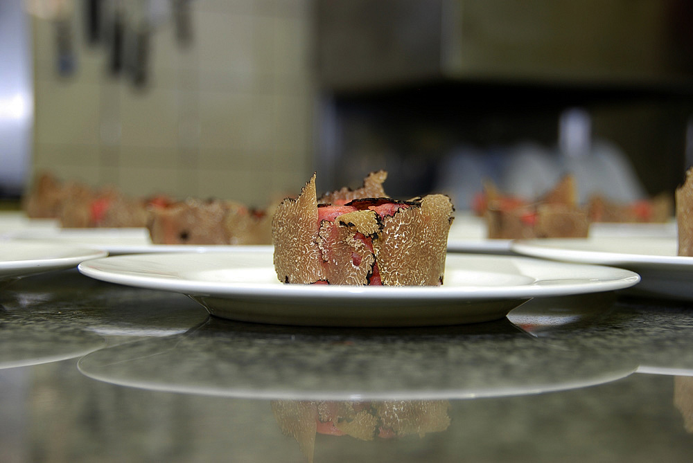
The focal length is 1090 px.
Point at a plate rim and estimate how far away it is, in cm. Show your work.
Location: (352, 292)
Edges: (77, 267), (635, 284)
Apparent size = sqrt((635 - 77)^2 + (284 - 267)^2) = 558 px
Physical size: about 26.5 cm
Distance = focal length * physical size / apparent size = 1090 * 26.5 / 558 = 51.8 cm
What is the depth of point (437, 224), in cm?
61.2
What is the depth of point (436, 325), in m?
0.575
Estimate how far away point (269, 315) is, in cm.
56.5
